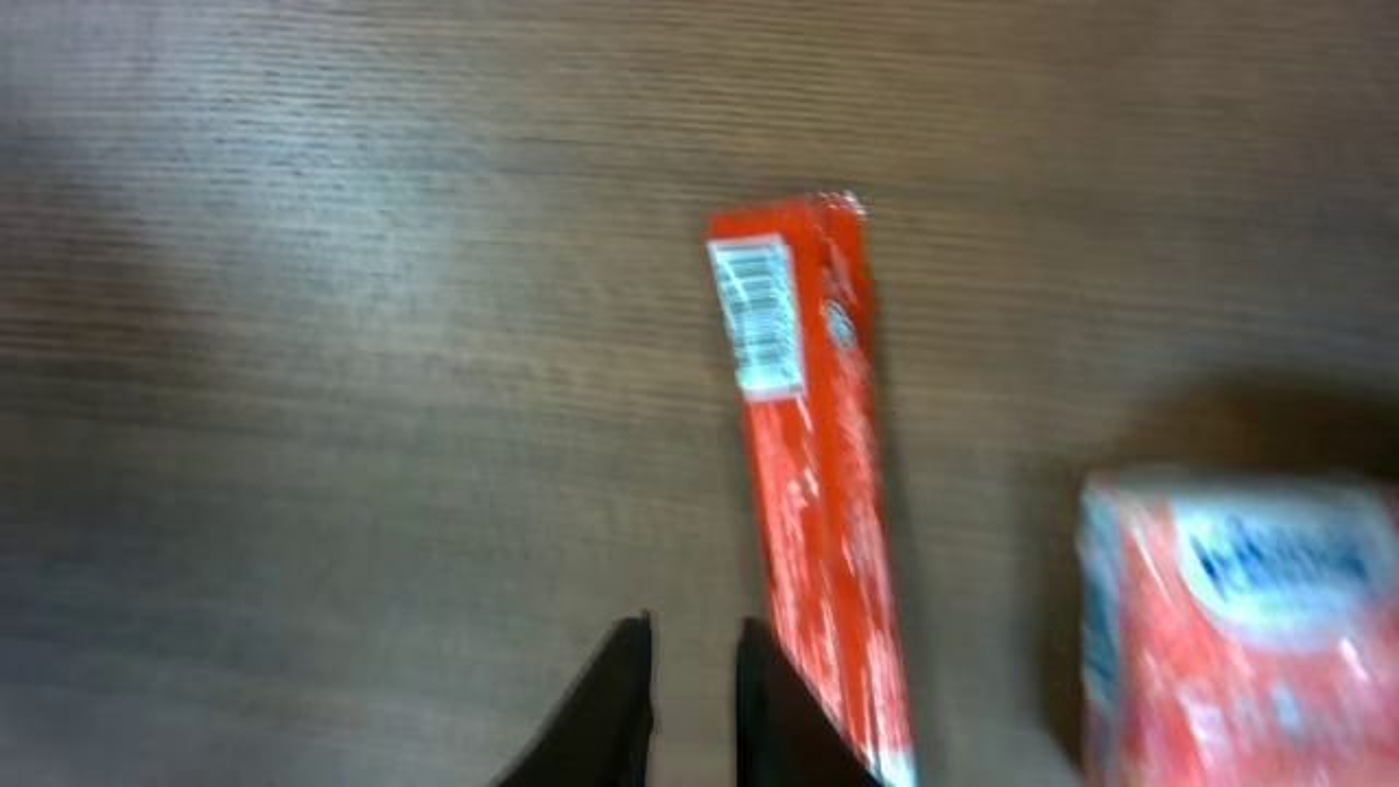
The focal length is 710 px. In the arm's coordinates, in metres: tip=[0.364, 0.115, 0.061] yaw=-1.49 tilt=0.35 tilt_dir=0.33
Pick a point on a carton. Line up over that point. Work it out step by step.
Carton: pixel (1236, 637)
Going straight down, the gripper lands at: (721, 513)
Gap right in the picture ≈ 0.095 m
Gap up in the picture ≈ -0.012 m
Picture right, in the arm's axes = (cos(yaw), sin(yaw)) = (cos(-1.49), sin(-1.49)) = (0.081, -0.997)
Picture up, in the arm's axes = (-sin(yaw), cos(yaw)) = (0.997, 0.081)
Move = gap right × picture right + gap up × picture up = 0.095 × (0.081, -0.997) + (-0.012) × (0.997, 0.081) = (-0.004, -0.096) m
Target = tip + move = (0.364, 0.115) + (-0.004, -0.096) = (0.360, 0.019) m
Length of the move = √((-0.004)² + (-0.096)²) = 0.096 m
Lined up already (within 0.02 m)? 0.096 ≥ 0.02, so no
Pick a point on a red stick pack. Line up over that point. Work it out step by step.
Red stick pack: pixel (820, 503)
Going straight down, the gripper lands at: (721, 513)
Gap right in the picture ≈ 0.021 m
Gap up in the picture ≈ 0.009 m
Picture right, in the arm's axes = (cos(yaw), sin(yaw)) = (cos(-1.49), sin(-1.49)) = (0.081, -0.997)
Picture up, in the arm's axes = (-sin(yaw), cos(yaw)) = (0.997, 0.081)
Move = gap right × picture right + gap up × picture up = 0.021 × (0.081, -0.997) + 0.009 × (0.997, 0.081) = (0.011, -0.020) m
Target = tip + move = (0.364, 0.115) + (0.011, -0.020) = (0.375, 0.095) m
Length of the move = √(0.011² + (-0.020)²) = 0.023 m
Lined up already (within 0.02 m)? 0.023 ≥ 0.02, so no
